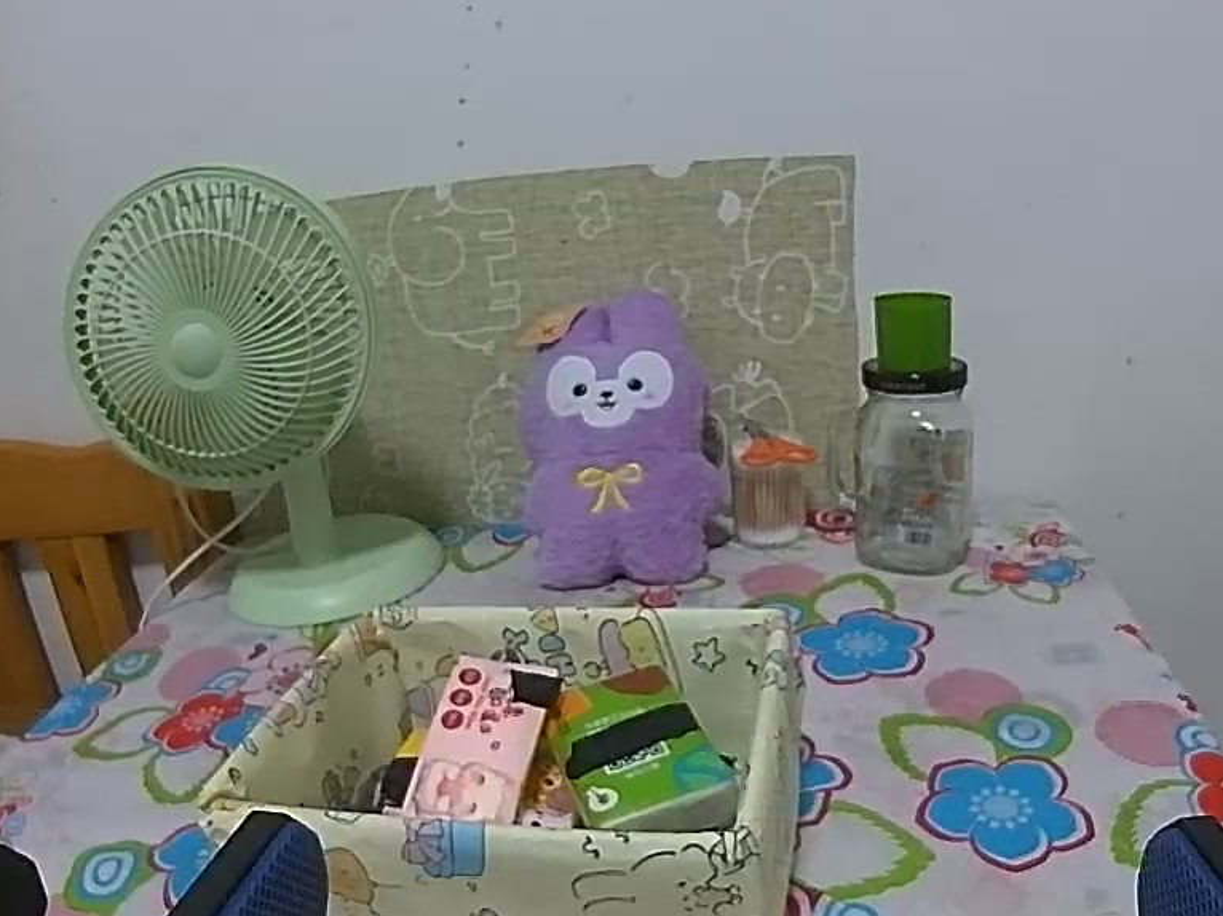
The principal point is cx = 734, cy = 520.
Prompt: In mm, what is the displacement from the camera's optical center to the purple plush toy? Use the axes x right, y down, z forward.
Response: (-70, -35, 661)

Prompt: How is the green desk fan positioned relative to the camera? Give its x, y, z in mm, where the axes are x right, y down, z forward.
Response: (-309, -137, 528)

